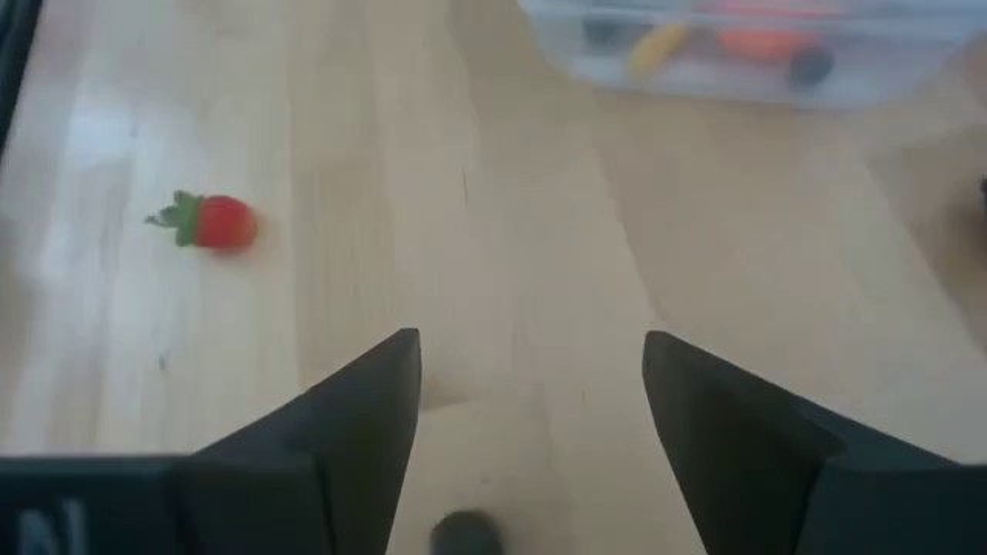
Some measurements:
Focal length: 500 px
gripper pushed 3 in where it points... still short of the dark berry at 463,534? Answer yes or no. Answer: no
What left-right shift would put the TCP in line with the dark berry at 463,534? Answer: Roughly 0.021 m left for the dark berry at 463,534.
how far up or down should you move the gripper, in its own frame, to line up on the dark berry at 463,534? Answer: The TCP, moving up or down in the end effector's frame to center on the dark berry at 463,534, needs to go 0.088 m down.
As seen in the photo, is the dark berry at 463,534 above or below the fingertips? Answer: In the photo, the dark berry at 463,534 is below the fingertips.
